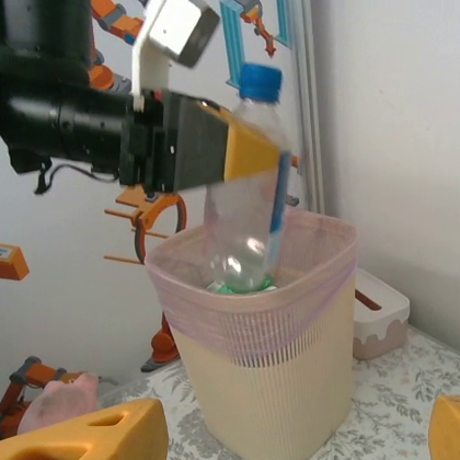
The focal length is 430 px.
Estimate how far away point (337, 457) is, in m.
0.613
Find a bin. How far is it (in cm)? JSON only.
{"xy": [261, 371], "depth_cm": 50.5}
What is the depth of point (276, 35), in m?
0.830
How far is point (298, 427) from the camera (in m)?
0.567
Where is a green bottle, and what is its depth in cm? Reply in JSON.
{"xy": [236, 287], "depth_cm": 45.0}
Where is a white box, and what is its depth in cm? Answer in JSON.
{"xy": [382, 319], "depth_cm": 76.6}
